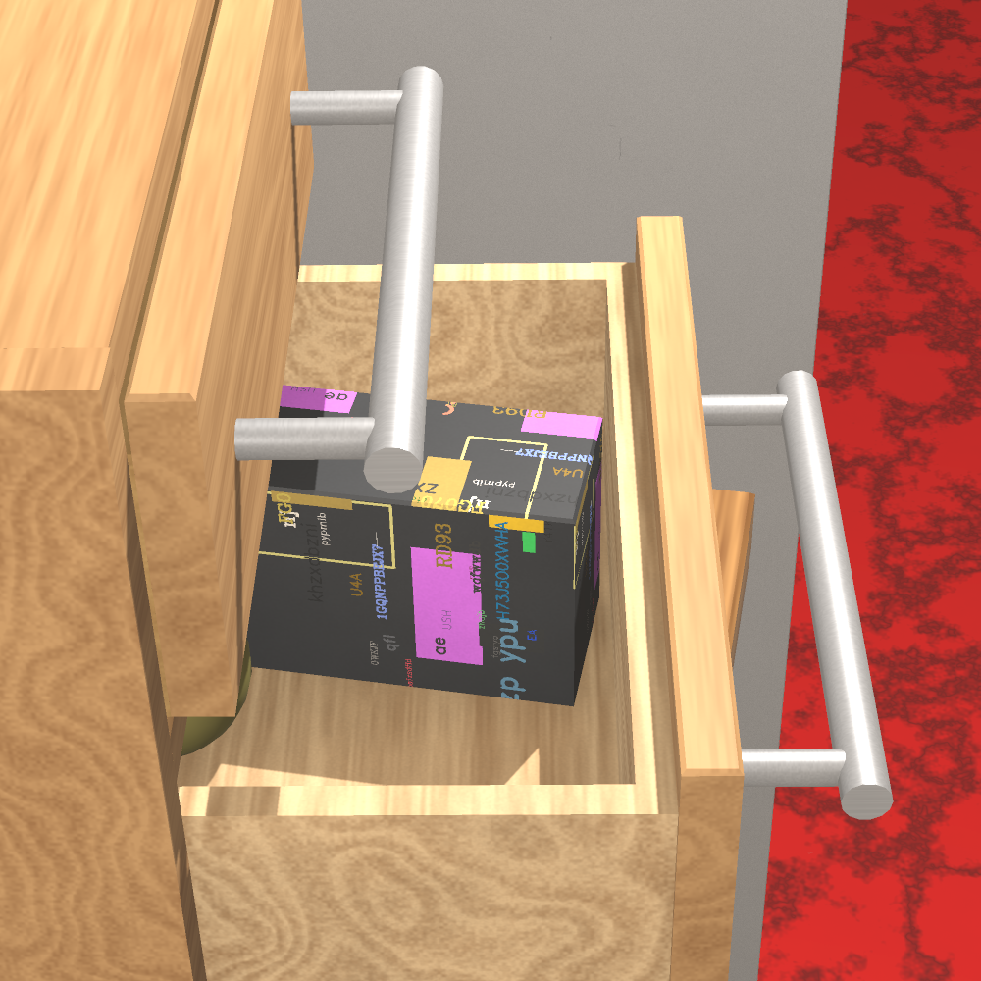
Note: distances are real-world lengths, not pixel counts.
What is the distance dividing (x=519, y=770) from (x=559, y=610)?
39mm

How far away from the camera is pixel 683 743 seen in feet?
1.391

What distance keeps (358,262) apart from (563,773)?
0.591 meters

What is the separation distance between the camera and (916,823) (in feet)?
5.246

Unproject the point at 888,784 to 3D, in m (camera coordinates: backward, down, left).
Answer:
(-0.461, 0.062, -0.084)

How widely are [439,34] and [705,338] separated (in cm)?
19.9

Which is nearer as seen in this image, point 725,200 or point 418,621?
point 418,621

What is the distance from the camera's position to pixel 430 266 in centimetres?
45.7

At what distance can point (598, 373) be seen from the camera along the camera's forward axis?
596mm

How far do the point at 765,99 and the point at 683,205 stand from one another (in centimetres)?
6.8

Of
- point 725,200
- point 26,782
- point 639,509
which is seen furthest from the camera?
point 725,200

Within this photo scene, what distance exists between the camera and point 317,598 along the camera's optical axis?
0.529m

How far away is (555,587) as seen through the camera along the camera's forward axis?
1.679 feet

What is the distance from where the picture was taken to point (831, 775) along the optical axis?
46.5 cm

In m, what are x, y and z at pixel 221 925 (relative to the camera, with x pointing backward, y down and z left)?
(-0.450, 0.089, 0.055)

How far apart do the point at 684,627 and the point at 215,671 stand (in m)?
0.102

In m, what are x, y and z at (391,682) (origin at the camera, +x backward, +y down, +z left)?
(-0.542, 0.047, 0.024)

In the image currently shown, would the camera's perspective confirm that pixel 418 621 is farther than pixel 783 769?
Yes

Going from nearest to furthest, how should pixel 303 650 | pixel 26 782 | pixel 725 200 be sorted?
pixel 26 782 → pixel 303 650 → pixel 725 200

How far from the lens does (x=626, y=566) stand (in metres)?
0.486

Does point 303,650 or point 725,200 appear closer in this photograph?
point 303,650

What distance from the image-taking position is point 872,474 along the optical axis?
6.303 ft

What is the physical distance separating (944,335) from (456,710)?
162.3 cm
